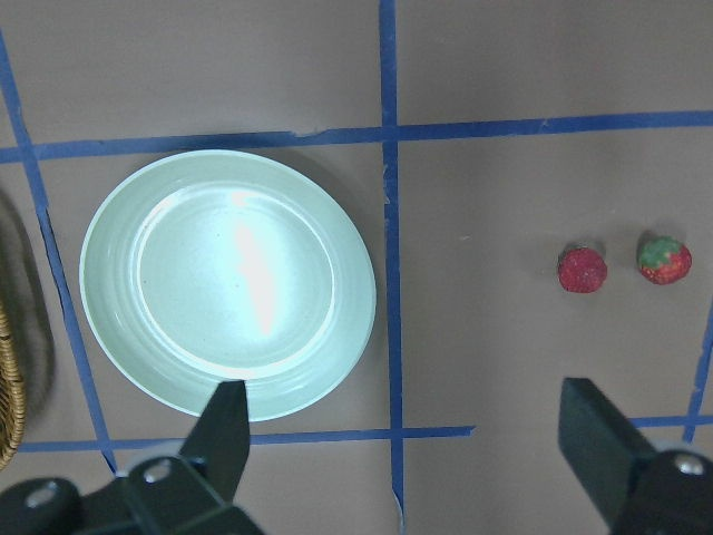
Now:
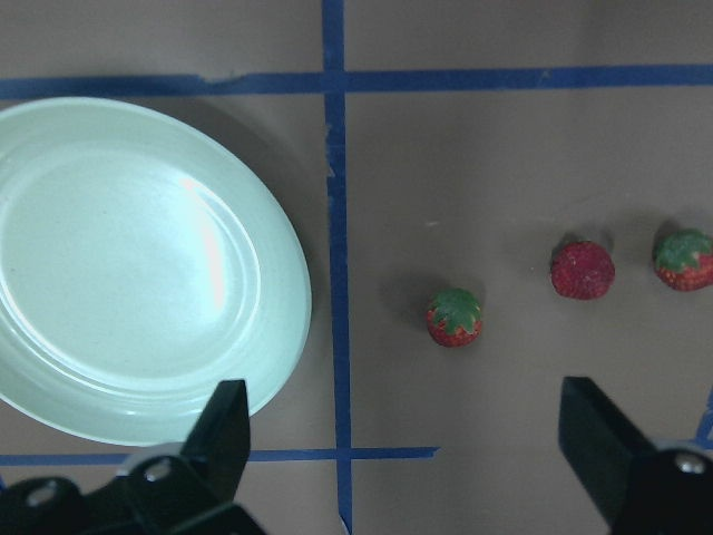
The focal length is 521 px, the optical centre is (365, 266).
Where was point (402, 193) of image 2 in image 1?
[441, 214]
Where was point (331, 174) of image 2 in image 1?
[387, 202]
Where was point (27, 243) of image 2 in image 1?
[157, 261]
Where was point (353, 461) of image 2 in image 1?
[405, 440]
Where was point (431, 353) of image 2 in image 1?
[466, 343]
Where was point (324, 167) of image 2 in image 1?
[382, 197]
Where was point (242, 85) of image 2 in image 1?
[323, 139]
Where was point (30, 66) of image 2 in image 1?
[171, 130]
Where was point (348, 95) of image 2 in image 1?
[399, 142]
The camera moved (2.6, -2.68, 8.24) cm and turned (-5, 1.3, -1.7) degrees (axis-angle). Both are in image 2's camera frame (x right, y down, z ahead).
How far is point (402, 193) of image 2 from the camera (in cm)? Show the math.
In image 1: (441, 214)
Lens distortion: small
Corrected for the turn = (441, 214) rotated by (5, -1.3, 1.7) degrees = (432, 170)
Shift in x = 432 - 402 = 30 px
Pixels from centre = 432 - 365 = 67 px
Depth = (focal length * move right - pixels from centre * move ahead) / shift = (521 * 2.6 - 67 * 8.24) / 30 = (1354.6 - 552.08) / 30 = 802.52 / 30 = 26.8 cm
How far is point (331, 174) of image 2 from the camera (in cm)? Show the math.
In image 1: (387, 202)
Lens distortion: small
Corrected for the turn = (387, 202) rotated by (5, -1.3, 1.7) degrees = (378, 156)
Shift in x = 378 - 331 = 47 px
Pixels from centre = 378 - 365 = 13 px
Depth = (focal length * move right - pixels from centre * move ahead) / shift = (521 * 2.6 - 13 * 8.24) / 47 = (1354.6 - 107.12) / 47 = 1247.48 / 47 = 26.5 cm
